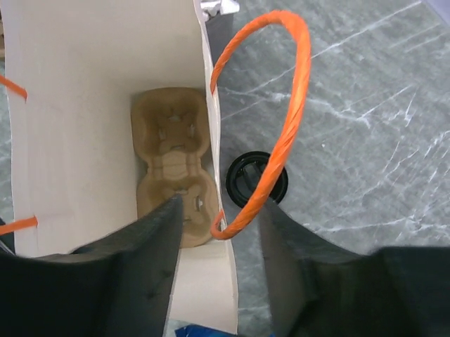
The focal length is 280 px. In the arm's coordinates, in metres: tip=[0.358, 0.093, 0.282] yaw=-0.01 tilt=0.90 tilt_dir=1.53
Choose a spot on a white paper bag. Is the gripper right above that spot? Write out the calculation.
White paper bag: pixel (81, 55)
Spot straight below the gripper: (221, 183)
Offset right in the picture: about -0.116 m
Offset up in the picture: about 0.113 m
Picture right, in the arm's axes = (cos(yaw), sin(yaw)) = (cos(-0.01), sin(-0.01)) = (1.000, -0.010)
Picture up, in the arm's axes = (-sin(yaw), cos(yaw)) = (0.010, 1.000)
Move = offset right * picture right + offset up * picture up = -0.116 * (1.000, -0.010) + 0.113 * (0.010, 1.000) = (-0.115, 0.114) m
New position = tip + move = (0.358, 0.093) + (-0.115, 0.114) = (0.243, 0.207) m
Length of the move = sqrt((-0.115)^2 + 0.114^2) = 0.162 m
Lined up (within 0.02 m)? 0.162 >= 0.02, so no
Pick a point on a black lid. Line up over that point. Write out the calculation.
Black lid: pixel (244, 173)
Spot straight below the gripper: (221, 183)
Offset right in the picture: about 0.033 m
Offset up in the picture: about 0.014 m
Picture right, in the arm's axes = (cos(yaw), sin(yaw)) = (cos(-0.01), sin(-0.01)) = (1.000, -0.010)
Picture up, in the arm's axes = (-sin(yaw), cos(yaw)) = (0.010, 1.000)
Move = offset right * picture right + offset up * picture up = 0.033 * (1.000, -0.010) + 0.014 * (0.010, 1.000) = (0.033, 0.014) m
New position = tip + move = (0.358, 0.093) + (0.033, 0.014) = (0.391, 0.107) m
Length of the move = sqrt(0.033^2 + 0.014^2) = 0.036 m
Lined up before moving (within 0.02 m)? 0.036 >= 0.02, so no
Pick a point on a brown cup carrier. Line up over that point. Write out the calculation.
Brown cup carrier: pixel (169, 116)
Spot straight below the gripper: (221, 183)
Offset right in the picture: about -0.077 m
Offset up in the picture: about 0.099 m
Picture right, in the arm's axes = (cos(yaw), sin(yaw)) = (cos(-0.01), sin(-0.01)) = (1.000, -0.010)
Picture up, in the arm's axes = (-sin(yaw), cos(yaw)) = (0.010, 1.000)
Move = offset right * picture right + offset up * picture up = -0.077 * (1.000, -0.010) + 0.099 * (0.010, 1.000) = (-0.076, 0.100) m
New position = tip + move = (0.358, 0.093) + (-0.076, 0.100) = (0.282, 0.193) m
Length of the move = sqrt((-0.076)^2 + 0.100^2) = 0.126 m
Lined up before moving (within 0.02 m)? 0.126 >= 0.02, so no
